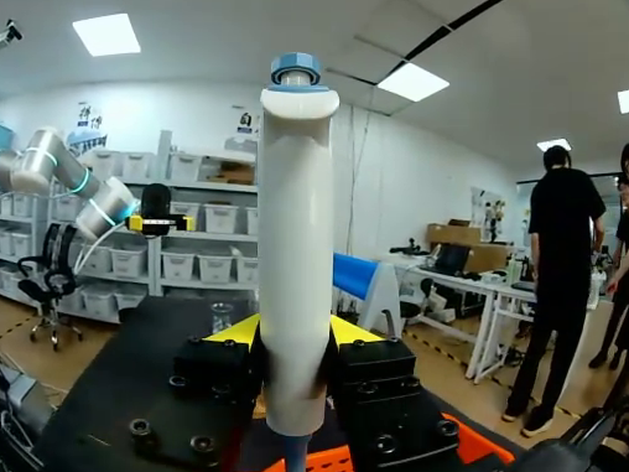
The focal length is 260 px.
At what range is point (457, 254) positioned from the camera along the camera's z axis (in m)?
2.11

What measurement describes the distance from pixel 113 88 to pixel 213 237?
7.310ft

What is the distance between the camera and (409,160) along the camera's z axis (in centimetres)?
336.4

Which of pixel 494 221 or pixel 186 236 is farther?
pixel 494 221

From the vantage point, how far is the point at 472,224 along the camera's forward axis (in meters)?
3.91

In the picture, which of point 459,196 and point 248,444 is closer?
point 248,444

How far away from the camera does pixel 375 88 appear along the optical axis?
2.54m

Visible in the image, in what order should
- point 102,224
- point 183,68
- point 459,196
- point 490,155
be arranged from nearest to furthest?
point 102,224
point 183,68
point 459,196
point 490,155

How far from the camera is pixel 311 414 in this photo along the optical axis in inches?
3.37

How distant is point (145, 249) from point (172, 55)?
188.4 centimetres

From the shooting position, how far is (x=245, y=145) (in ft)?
8.44

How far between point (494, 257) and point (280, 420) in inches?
149.12

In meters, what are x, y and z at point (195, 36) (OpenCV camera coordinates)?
(-1.005, -1.719, 1.591)

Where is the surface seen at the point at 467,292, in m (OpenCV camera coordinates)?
(1.989, 0.754, 2.921)

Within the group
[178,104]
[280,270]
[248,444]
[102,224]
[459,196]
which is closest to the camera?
[280,270]

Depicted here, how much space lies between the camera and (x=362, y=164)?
10.145ft

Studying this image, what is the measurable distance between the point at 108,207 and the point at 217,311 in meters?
0.40

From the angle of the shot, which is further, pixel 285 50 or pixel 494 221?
pixel 494 221

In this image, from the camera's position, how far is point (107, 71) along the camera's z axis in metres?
1.74

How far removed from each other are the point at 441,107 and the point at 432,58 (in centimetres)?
105.9

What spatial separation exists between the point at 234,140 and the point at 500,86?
298.1cm

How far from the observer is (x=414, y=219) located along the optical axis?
134.82 inches

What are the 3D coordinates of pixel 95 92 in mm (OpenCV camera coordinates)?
(-2516, -1648, 1874)
